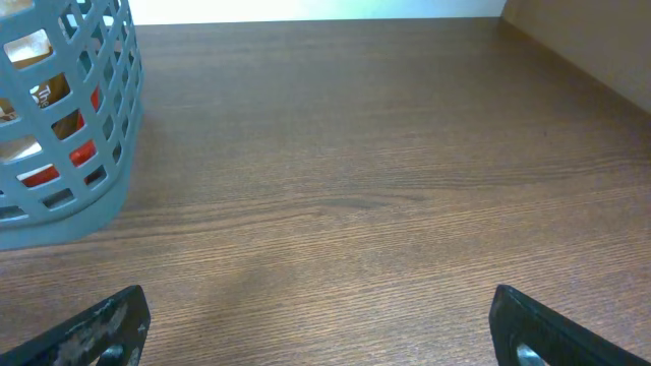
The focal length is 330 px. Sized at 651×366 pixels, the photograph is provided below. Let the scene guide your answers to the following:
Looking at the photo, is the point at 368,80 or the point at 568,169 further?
the point at 368,80

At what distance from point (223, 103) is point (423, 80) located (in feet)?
0.88

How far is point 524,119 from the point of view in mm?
408

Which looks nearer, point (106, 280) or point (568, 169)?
point (106, 280)

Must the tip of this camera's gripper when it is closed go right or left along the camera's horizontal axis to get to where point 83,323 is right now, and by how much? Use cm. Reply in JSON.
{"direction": "left", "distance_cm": 5.1}

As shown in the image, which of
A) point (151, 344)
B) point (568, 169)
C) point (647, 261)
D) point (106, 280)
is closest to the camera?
point (151, 344)

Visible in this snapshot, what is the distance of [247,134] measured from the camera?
0.35m

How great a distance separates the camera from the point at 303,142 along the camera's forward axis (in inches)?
13.57

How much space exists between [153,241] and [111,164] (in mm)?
65

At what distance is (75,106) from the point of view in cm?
18.5

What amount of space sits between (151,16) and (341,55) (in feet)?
1.00

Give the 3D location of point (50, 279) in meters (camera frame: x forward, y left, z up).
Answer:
(0.226, 0.188, -0.067)

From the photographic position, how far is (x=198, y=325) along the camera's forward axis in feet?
0.70

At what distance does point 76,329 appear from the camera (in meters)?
0.07

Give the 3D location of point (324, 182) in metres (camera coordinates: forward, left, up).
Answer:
(0.308, -0.002, -0.001)

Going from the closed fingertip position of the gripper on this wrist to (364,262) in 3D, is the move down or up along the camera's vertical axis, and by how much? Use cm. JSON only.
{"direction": "down", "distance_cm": 2.7}

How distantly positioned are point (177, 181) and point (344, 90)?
0.761ft

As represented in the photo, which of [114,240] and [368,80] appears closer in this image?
[114,240]

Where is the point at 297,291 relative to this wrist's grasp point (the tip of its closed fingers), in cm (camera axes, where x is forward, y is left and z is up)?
(13.9, 1.8, -4.3)

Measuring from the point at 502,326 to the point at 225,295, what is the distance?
0.609 feet

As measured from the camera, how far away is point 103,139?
0.709 feet

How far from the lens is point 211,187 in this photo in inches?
11.58

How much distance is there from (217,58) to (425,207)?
347mm

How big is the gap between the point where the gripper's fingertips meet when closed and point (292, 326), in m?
0.14

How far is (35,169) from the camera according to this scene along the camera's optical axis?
0.19 m

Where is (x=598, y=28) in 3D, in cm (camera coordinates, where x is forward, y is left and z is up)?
(49.3, -41.6, 23.1)

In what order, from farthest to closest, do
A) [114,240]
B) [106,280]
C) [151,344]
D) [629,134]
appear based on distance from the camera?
[629,134]
[114,240]
[106,280]
[151,344]
